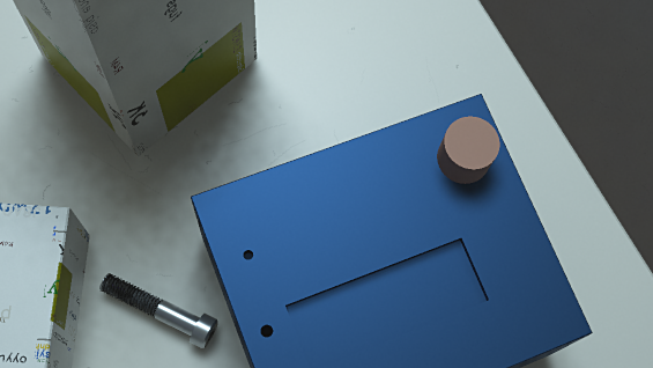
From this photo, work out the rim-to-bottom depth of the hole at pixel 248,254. Roughly 0.6 cm.
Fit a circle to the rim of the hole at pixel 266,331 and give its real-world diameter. Roughly 0.5 cm.
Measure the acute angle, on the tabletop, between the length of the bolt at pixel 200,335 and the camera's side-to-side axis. Roughly 26°.
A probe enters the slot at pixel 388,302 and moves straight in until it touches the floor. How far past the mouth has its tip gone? Roughly 0.4 cm.
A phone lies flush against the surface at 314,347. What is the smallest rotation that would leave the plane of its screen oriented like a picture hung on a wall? Roughly 90°.
